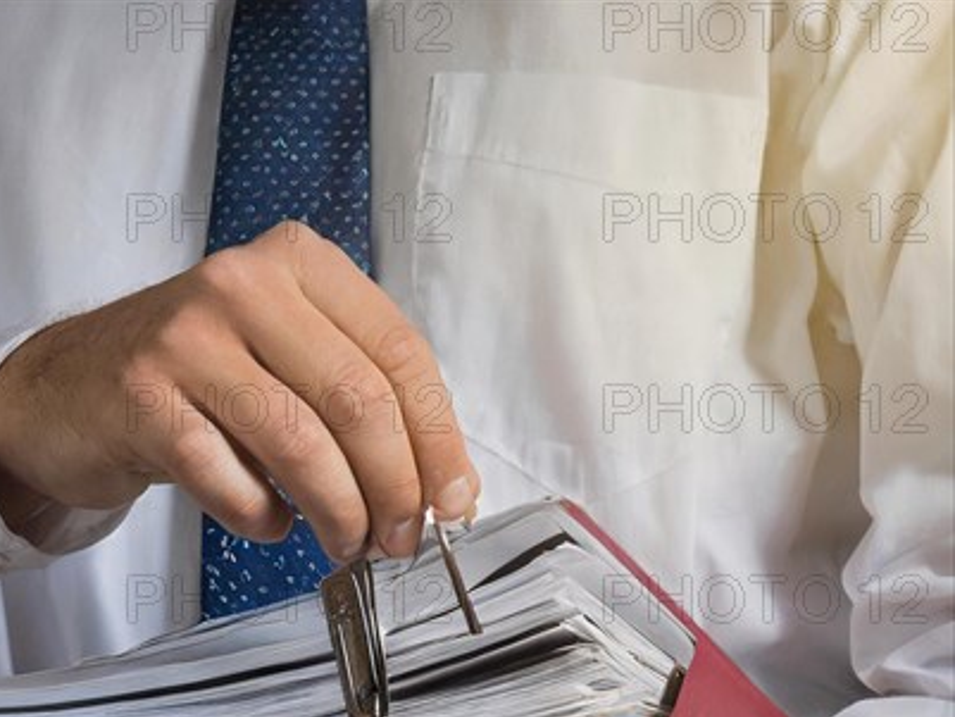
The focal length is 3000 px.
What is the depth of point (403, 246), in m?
1.09
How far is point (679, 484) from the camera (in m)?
1.06
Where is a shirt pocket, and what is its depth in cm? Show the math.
Location: (587, 267)
Opposite edges: (572, 496), (596, 77)
Apparent span = √((596 − 572)² + (496 − 77)²) = 420 px
Real span ≈ 15.1 cm
Depth = focal length × real span ÷ apparent span = 3000 × 15.1 ÷ 420 = 107.9 cm
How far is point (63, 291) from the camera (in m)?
1.15
